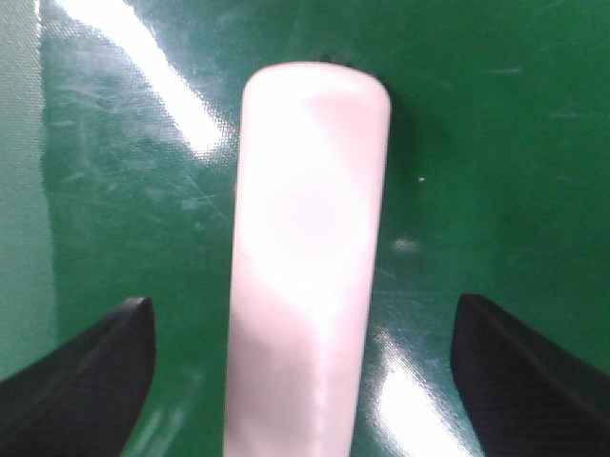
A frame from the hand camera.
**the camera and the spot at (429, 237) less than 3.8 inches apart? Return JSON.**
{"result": false}

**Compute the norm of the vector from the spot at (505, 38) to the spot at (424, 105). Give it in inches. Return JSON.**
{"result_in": 1.4}

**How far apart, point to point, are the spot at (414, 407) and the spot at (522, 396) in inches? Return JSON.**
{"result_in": 4.9}

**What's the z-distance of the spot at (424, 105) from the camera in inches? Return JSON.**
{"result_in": 6.8}

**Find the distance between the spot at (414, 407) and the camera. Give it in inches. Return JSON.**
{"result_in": 7.9}

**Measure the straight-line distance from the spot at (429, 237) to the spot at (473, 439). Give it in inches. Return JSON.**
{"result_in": 3.6}

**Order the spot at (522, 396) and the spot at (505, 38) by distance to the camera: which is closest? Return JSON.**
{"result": "spot at (522, 396)"}

